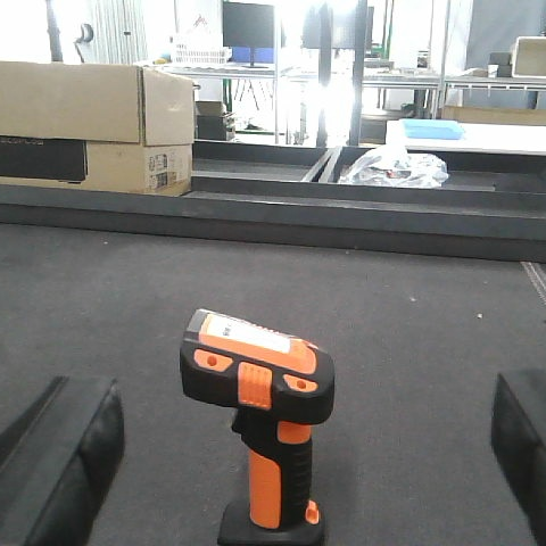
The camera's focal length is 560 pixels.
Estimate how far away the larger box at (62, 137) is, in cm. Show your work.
True span ≈ 22.2 cm
Opposite edges: (61, 185), (66, 65)
Span in the image = √((66 - 61)² + (185 - 65)²) = 120 px
Depth = focal length × true span / span in the image = 560 × 22.2 / 120 = 103.6 cm
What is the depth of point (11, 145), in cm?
106.1
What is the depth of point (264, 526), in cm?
41.4
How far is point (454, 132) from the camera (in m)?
2.317
